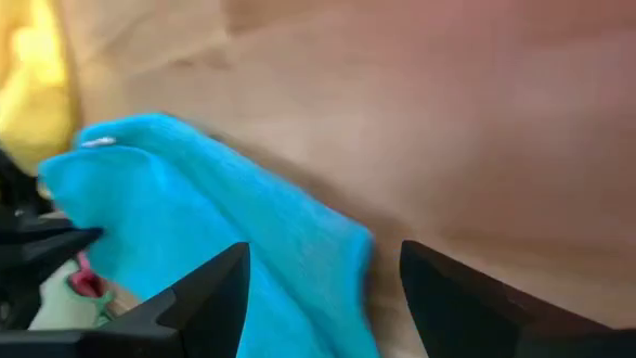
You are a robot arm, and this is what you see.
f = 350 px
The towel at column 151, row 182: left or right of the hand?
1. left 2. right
1
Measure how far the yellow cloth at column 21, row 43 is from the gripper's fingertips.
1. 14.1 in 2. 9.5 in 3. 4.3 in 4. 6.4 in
1
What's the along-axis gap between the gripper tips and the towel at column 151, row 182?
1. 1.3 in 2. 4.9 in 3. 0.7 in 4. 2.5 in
2
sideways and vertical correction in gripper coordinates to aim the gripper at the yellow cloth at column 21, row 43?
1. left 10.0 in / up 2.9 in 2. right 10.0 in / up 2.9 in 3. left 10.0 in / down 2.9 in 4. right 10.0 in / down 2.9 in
1
